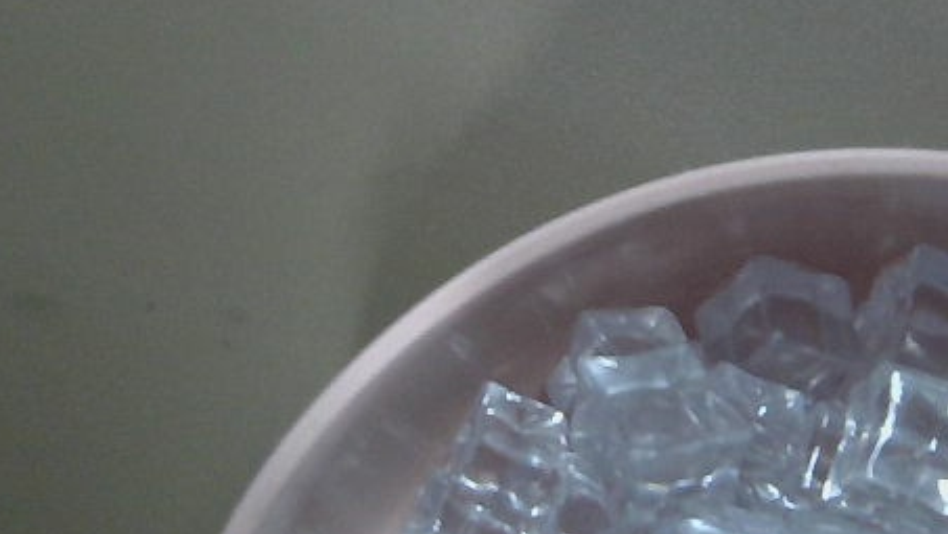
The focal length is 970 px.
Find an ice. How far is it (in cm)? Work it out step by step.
Position in the image: (779, 323)
Endpoints: (713, 297), (857, 348)
Apparent span = √((857 - 713)² + (348 - 297)²) = 153 px
Physical span ≈ 2.8 cm
Distance = focal length × physical span / apparent span = 970 × 2.8 / 153 = 17.8 cm
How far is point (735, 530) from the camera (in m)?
0.17
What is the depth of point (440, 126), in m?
0.23
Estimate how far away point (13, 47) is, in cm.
23.5
